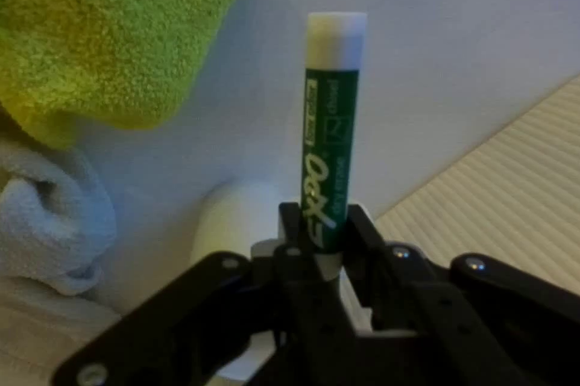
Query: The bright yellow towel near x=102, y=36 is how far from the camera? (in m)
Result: 0.185 m
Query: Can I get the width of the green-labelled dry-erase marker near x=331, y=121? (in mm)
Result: 16 mm
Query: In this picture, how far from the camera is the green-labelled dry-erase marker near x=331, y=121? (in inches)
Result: 5.3 in
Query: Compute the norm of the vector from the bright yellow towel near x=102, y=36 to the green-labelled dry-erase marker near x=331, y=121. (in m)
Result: 0.108 m
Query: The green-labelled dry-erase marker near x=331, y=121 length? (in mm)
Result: 79 mm
